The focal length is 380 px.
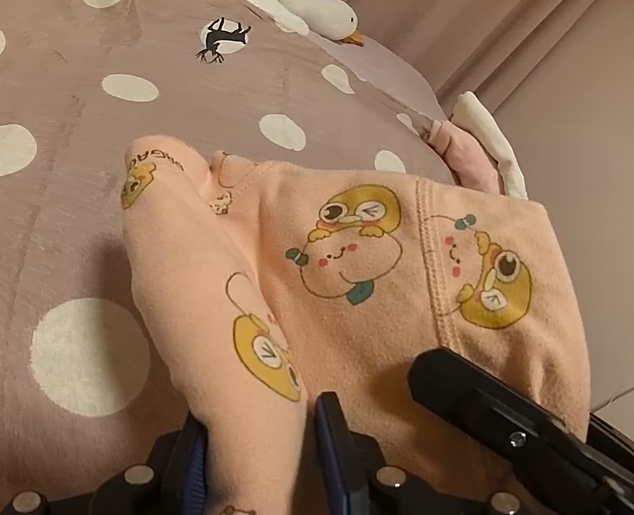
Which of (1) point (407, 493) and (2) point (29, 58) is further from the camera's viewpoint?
(2) point (29, 58)

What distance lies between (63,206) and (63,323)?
0.308 feet

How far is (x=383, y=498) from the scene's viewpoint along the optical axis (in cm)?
6.8

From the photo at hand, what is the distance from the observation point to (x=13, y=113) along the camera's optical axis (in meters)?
0.241

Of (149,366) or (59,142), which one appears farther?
(59,142)

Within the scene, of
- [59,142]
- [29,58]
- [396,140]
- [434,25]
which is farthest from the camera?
[434,25]

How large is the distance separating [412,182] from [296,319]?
0.070m

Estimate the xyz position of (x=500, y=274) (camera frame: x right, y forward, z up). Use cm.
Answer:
(6.3, 12.1, -0.4)

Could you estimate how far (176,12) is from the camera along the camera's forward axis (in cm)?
43.7

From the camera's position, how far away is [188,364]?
93mm

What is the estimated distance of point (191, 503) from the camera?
0.224ft

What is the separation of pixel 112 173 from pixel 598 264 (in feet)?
4.306

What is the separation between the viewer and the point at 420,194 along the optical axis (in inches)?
5.59

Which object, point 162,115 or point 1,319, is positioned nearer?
point 1,319

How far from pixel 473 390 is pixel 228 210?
0.113 m

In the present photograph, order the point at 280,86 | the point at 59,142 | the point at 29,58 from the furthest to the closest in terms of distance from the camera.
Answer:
the point at 280,86 > the point at 29,58 > the point at 59,142

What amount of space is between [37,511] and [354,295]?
0.371 feet

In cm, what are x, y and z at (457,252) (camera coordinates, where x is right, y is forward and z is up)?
(4.9, 12.8, 0.3)

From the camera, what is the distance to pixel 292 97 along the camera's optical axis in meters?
0.517

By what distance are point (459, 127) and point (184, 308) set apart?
2.441 feet

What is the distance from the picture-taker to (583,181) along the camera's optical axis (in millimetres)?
1111

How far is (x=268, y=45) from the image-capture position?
1.697 ft

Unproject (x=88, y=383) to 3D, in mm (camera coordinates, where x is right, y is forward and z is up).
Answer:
(-114, 159, -61)
